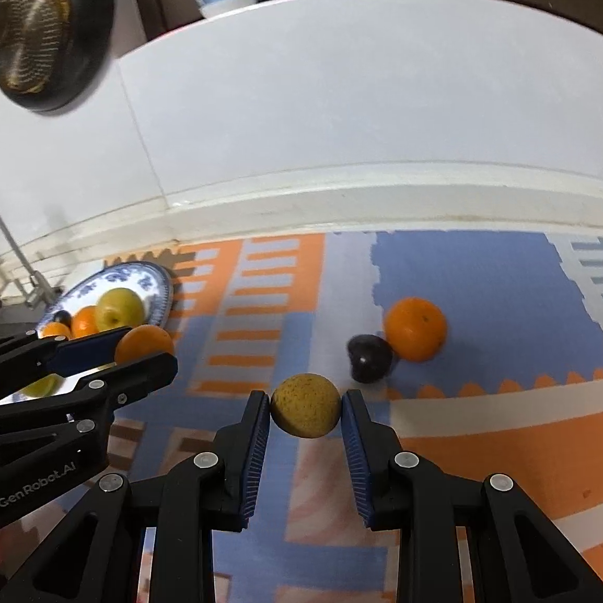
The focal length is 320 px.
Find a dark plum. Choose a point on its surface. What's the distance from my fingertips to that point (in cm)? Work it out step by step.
Where the fingertips would meet: at (307, 401), depth ≈ 12.9 cm
Dark plum: at (369, 357), depth ≈ 18.4 cm
Ahead = object depth − fingertip depth = 18.4 − 12.9 = 5.5 cm
Right of the fingertips ≈ 3.7 cm
Down from the fingertips ≈ -1.0 cm
Straight-line distance = √(ahead² + right² + down²) = √(5.5² + 3.7² + (-1.0)²) = 6.7 cm
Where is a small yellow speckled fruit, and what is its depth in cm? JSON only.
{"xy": [306, 405], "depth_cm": 10.7}
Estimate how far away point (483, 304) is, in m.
0.223
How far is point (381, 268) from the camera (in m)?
0.270
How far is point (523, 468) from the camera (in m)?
0.134
